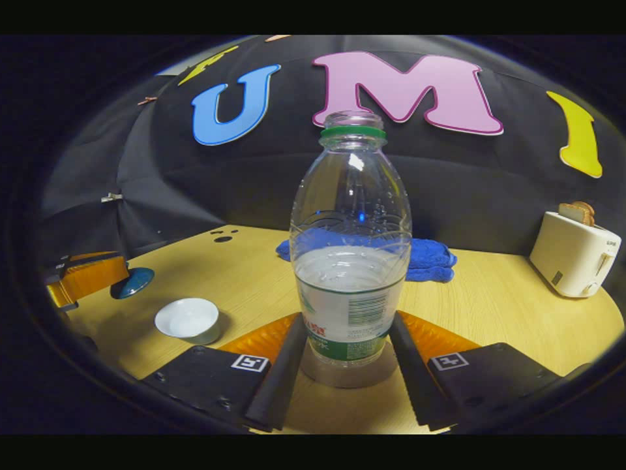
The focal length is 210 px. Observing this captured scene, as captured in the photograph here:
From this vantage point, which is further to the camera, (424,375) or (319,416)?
(319,416)

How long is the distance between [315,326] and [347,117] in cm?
13.0

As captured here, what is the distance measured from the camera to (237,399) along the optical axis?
0.047 meters

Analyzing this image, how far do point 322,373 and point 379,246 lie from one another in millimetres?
134

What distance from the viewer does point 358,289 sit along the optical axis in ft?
0.311

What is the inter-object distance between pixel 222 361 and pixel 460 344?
11.6cm

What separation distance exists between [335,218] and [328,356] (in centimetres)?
10.2

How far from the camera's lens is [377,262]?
9.3 cm

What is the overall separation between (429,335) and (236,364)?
0.331 ft

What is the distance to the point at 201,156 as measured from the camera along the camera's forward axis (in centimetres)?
62.2

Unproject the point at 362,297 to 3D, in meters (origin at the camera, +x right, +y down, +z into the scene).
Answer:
(0.023, 0.034, 0.096)

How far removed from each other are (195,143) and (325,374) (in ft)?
2.656

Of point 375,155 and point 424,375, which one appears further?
point 375,155

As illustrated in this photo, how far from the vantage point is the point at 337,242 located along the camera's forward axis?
9.3 centimetres

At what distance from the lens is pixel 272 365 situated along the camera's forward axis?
0.078 meters

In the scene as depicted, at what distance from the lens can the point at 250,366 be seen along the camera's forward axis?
70 millimetres

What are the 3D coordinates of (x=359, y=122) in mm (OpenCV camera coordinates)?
(20, -63, 91)

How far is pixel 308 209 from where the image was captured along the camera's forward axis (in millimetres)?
99

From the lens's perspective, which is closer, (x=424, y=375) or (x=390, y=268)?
(x=424, y=375)

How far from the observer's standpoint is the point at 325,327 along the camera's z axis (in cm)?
10.9

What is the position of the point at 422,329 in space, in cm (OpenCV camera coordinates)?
(6.4, 6.2, 10.3)
